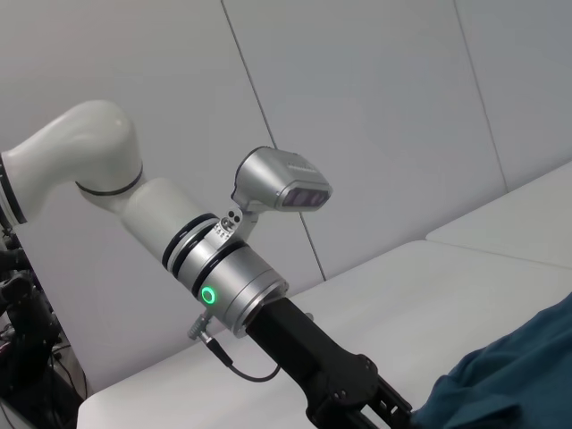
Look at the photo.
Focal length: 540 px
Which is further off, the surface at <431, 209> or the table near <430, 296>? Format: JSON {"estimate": "surface at <431, 209>"}
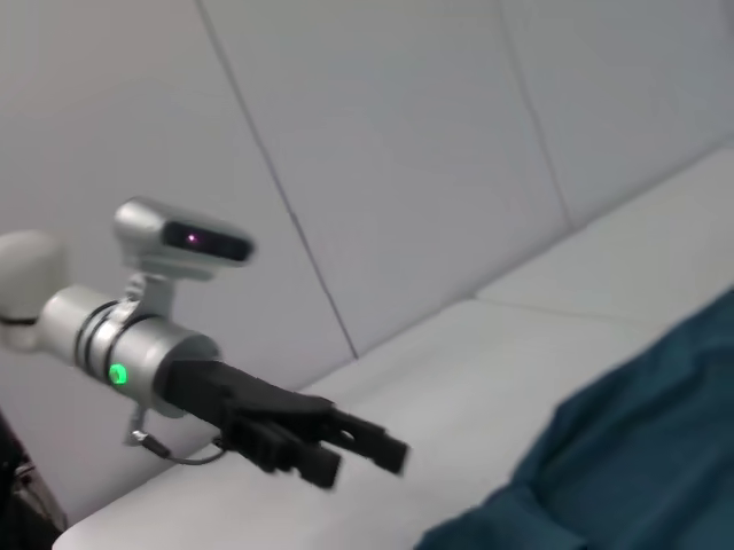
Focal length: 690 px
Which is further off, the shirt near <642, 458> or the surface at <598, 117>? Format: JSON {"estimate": "surface at <598, 117>"}
